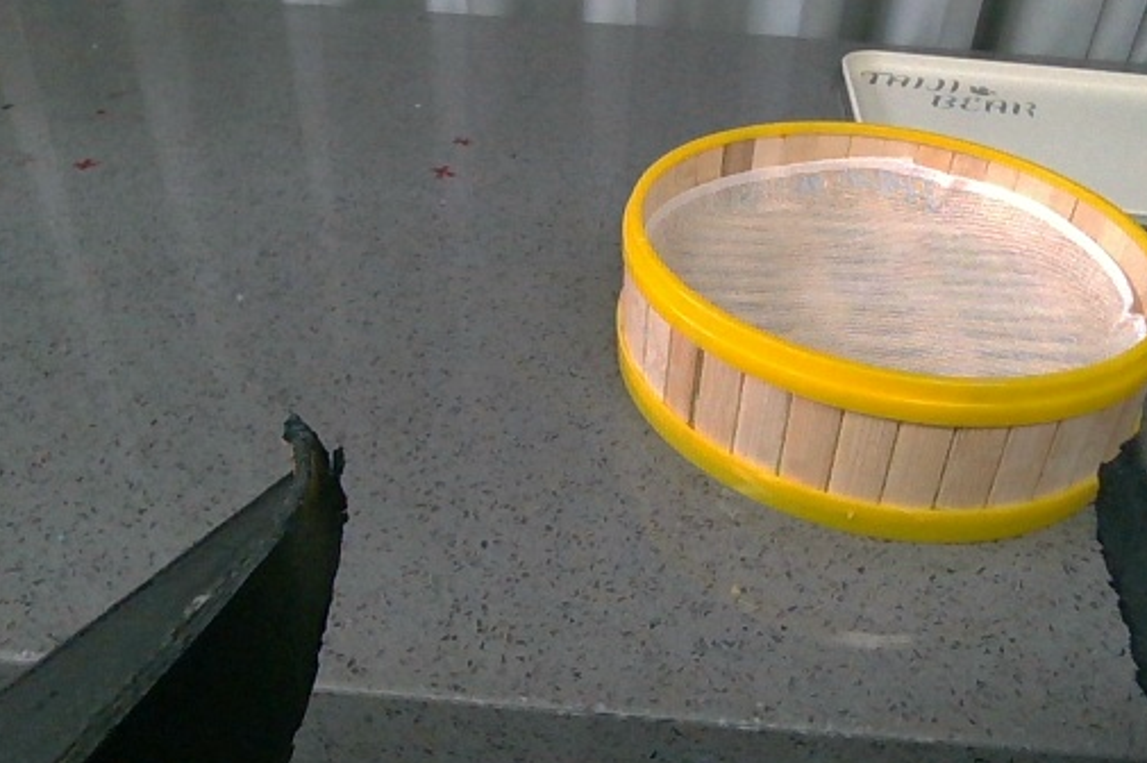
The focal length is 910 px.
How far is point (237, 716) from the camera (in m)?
0.077
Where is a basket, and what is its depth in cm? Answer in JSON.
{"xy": [850, 443], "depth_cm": 29.6}
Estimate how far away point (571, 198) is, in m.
0.518
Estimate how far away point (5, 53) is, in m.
0.685
